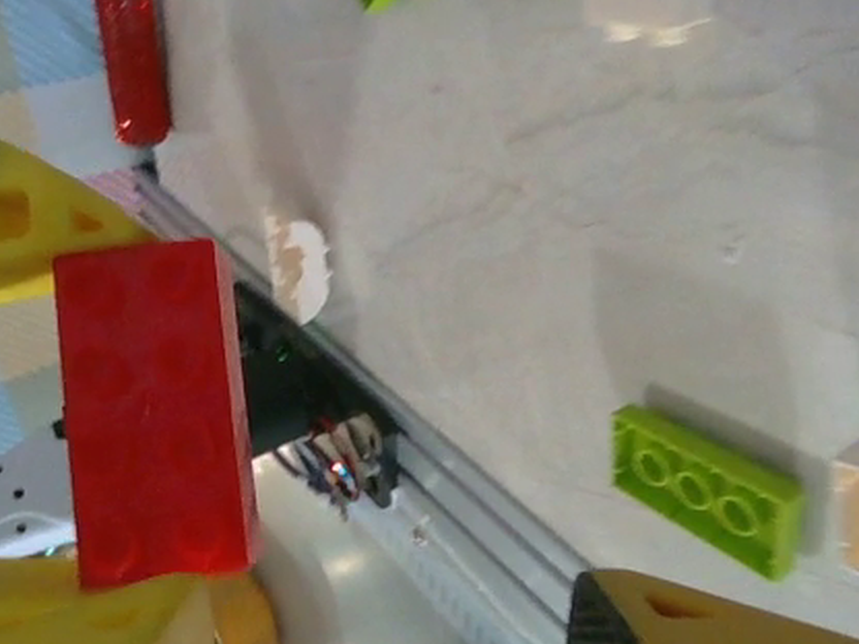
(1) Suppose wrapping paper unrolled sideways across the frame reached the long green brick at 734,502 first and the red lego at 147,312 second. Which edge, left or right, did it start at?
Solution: right
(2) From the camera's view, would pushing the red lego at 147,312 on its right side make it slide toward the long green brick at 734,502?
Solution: no
